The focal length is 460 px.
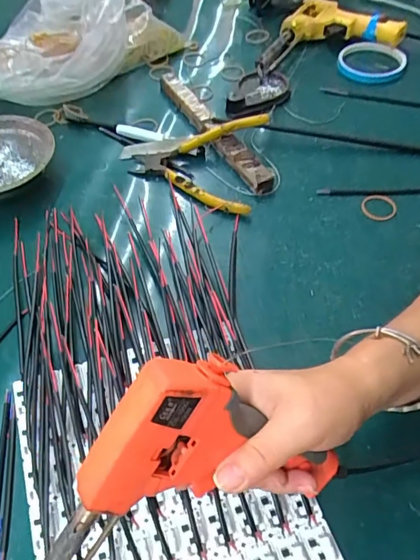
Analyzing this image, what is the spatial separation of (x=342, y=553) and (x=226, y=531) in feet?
0.255

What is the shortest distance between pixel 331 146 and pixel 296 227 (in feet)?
0.435

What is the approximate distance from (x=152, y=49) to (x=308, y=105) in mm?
221

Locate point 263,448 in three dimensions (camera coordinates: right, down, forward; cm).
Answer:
(2.8, 8.7, 23.1)

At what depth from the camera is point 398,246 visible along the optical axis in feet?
1.551

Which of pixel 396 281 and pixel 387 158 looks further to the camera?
pixel 387 158

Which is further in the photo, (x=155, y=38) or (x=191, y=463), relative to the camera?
(x=155, y=38)

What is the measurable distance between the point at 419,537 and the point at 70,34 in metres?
0.645

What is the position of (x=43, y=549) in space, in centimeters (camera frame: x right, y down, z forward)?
(-11.4, 18.5, 28.9)

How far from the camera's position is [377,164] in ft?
1.790

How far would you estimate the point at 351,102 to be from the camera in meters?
0.619

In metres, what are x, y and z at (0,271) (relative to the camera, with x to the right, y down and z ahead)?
(-0.204, -0.008, 0.437)

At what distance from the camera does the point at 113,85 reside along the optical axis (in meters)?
0.598

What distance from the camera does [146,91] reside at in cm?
62.4

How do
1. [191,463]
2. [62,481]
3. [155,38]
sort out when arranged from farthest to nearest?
[155,38] > [62,481] > [191,463]

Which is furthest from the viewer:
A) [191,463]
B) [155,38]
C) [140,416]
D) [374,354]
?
[155,38]

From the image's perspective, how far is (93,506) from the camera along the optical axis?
211 mm

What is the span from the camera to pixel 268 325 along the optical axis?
0.410 m

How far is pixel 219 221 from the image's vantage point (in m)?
0.495

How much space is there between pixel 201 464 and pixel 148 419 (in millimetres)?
50

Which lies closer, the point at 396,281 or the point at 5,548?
the point at 5,548

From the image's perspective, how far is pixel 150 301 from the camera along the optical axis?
0.421m

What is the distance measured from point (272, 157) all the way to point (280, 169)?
0.025 metres
